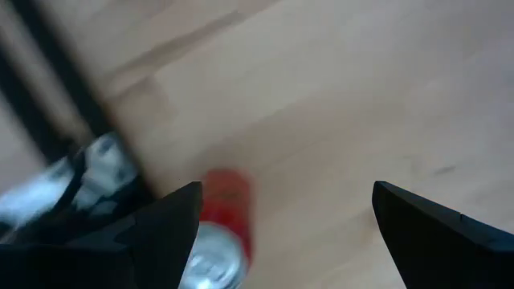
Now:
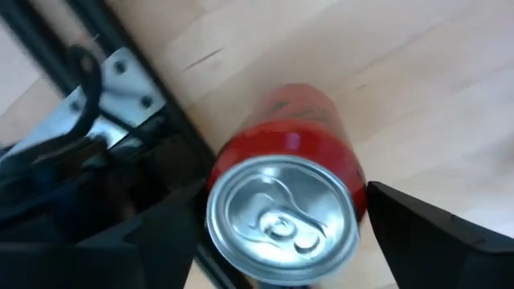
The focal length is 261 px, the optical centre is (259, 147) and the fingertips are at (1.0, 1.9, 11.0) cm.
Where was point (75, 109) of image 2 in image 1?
[58, 174]
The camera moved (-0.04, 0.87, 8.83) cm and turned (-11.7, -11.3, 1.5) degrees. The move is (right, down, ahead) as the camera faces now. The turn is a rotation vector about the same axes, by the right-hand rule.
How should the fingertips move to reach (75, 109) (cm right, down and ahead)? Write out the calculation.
In image 1: (58, 174)
Lens distortion: small
Without the rotation = (58, 174) rotated by (11.7, 11.3, -1.5) degrees = (130, 124)
Parallax in x = 130 - 75 = 55 px
Pixels from centre = 130 - 259 = -129 px
Depth = (focal length · move right - pixels from centre · move ahead) / parallax = (261 · (-0.04) - (-129) · 8.83) / 55 = (-10.44 - (-1139.07)) / 55 = 1128.63 / 55 = 20.5 cm
Right of the camera ≈ -14.7 cm
Down from the camera ≈ -3.0 cm
Offset = (right, down, depth) - fingertips = (-14.7, -3.0, 20.5) - (1.0, 1.9, 11.0) = (-15.7, -4.9, 9.5) cm
Between the fingers? no
